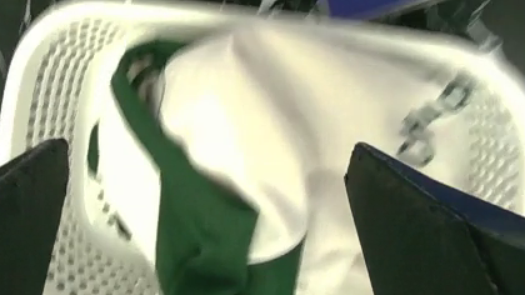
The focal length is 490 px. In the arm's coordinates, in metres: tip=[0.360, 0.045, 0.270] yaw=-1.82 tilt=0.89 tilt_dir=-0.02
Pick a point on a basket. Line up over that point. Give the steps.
Basket: pixel (101, 291)
Where the gripper would land: (272, 120)
Gap right in the image ≈ -0.148 m
Gap up in the image ≈ -0.144 m
Image right, in the arm's axes = (cos(yaw), sin(yaw)) = (cos(-1.82), sin(-1.82)) = (-0.247, -0.969)
Image up, in the arm's axes = (-sin(yaw), cos(yaw)) = (0.969, -0.247)
Move = gap right × image right + gap up × image up = -0.148 × (-0.247, -0.969) + (-0.144) × (0.969, -0.247) = (-0.103, 0.179) m
New position = tip + move = (0.360, 0.045) + (-0.103, 0.179) = (0.257, 0.224) m
Distance to move = √((-0.103)² + 0.179²) = 0.207 m
Lined up before the move (within 0.02 m)? 0.207 ≥ 0.02, so no
